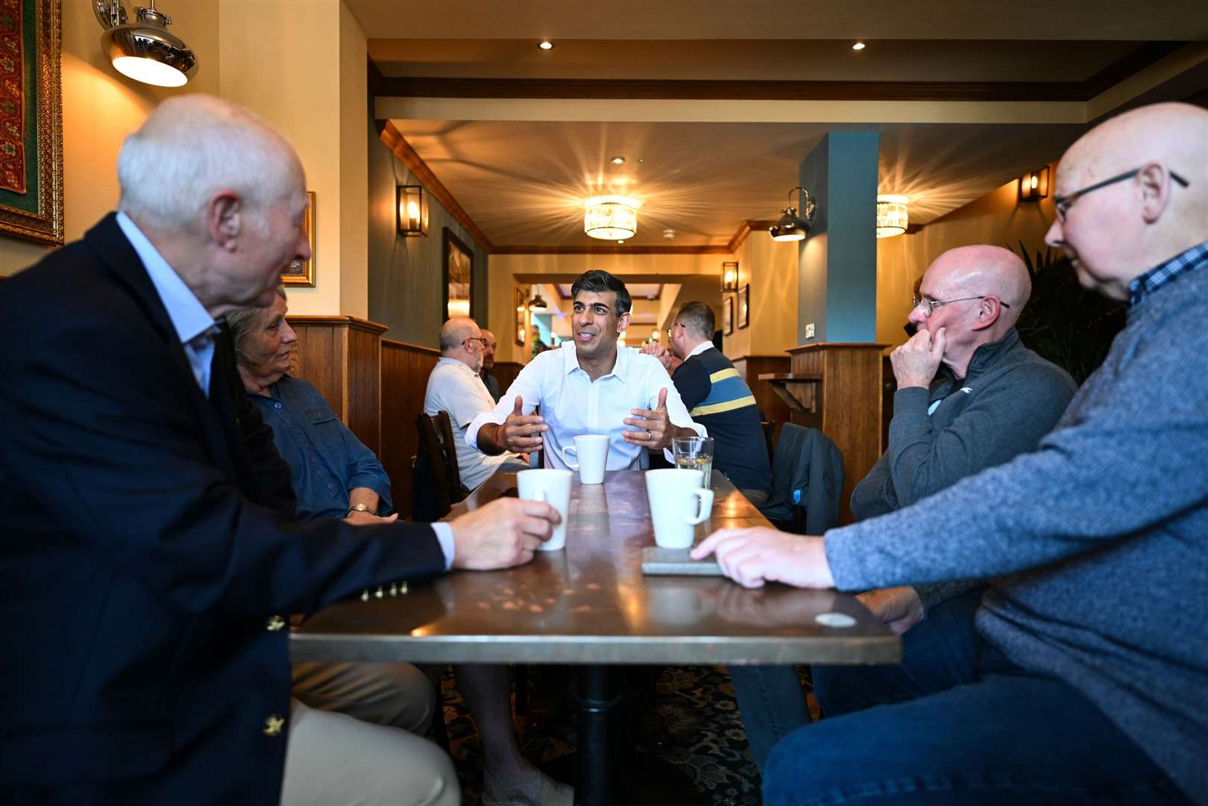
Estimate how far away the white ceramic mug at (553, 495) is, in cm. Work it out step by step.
Endpoints: (544, 468), (544, 551)
Real size ~ 13.0 cm
Apparent size = 551 - 468 = 83 px
Focal length ~ 710 px
Depth = focal length * real size / apparent size = 710 * 13.0 / 83 = 111.2 cm
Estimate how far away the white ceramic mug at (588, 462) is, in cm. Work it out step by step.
Endpoints: (590, 434), (590, 484)
Real size ~ 12.9 cm
Apparent size = 484 - 434 = 50 px
Depth = focal length * real size / apparent size = 710 * 12.9 / 50 = 183.2 cm
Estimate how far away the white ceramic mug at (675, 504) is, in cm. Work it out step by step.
Endpoints: (677, 468), (677, 549)
Real size ~ 12.3 cm
Apparent size = 549 - 468 = 81 px
Depth = focal length * real size / apparent size = 710 * 12.3 / 81 = 107.8 cm
